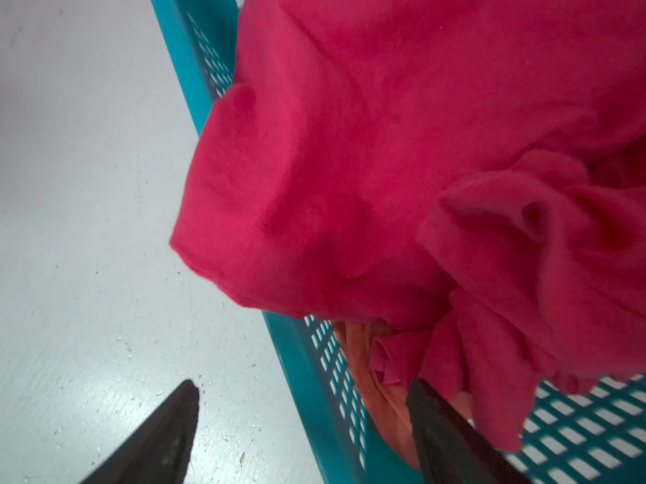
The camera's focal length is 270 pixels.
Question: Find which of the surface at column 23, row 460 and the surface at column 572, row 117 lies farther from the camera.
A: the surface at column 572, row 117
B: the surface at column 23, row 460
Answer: B

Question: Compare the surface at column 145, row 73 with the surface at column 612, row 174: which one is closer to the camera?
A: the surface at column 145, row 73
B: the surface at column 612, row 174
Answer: B

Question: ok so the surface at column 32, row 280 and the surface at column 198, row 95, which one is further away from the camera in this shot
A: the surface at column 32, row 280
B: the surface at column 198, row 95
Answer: A

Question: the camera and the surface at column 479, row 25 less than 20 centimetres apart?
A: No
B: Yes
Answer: B

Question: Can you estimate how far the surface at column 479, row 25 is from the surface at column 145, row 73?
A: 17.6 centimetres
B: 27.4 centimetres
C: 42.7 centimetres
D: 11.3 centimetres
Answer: B

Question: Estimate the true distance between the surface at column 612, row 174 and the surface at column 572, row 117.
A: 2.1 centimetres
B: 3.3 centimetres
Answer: B

